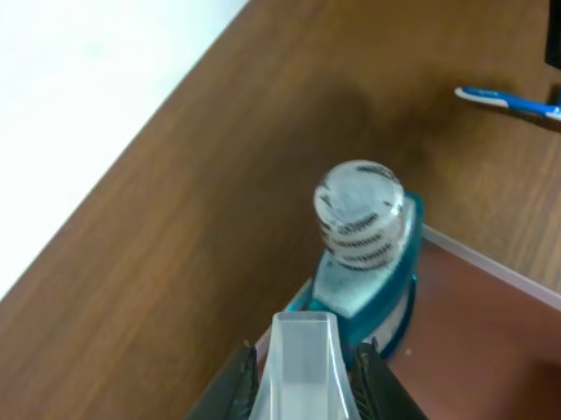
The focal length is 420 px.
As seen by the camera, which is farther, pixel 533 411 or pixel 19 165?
pixel 19 165

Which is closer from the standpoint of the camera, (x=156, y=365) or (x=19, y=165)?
(x=156, y=365)

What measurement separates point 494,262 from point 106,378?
30.8 cm

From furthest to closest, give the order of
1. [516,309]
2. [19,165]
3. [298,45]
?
[298,45] → [19,165] → [516,309]

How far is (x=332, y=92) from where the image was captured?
1.425ft

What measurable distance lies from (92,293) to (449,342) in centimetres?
30.1

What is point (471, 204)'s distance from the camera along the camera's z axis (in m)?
0.322

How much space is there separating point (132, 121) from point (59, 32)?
111 millimetres

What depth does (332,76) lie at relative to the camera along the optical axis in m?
0.447

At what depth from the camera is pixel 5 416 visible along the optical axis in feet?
1.110

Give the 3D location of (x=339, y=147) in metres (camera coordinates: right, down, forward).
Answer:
(0.056, -0.058, 0.390)

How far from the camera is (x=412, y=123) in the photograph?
15.06 inches

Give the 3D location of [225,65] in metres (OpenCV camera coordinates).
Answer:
(-0.065, -0.173, 0.508)

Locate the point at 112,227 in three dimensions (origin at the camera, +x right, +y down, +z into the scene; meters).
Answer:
(-0.161, 0.017, 0.416)

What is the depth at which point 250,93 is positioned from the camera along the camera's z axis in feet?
1.534

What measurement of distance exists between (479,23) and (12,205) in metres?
0.489

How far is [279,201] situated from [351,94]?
140 millimetres

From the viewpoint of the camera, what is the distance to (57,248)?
42.1cm

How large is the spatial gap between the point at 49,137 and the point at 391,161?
312 millimetres

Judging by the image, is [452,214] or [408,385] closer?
[408,385]

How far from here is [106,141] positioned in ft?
1.479

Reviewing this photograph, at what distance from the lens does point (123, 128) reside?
46.3 centimetres

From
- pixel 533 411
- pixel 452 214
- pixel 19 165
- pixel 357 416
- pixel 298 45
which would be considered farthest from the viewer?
pixel 298 45
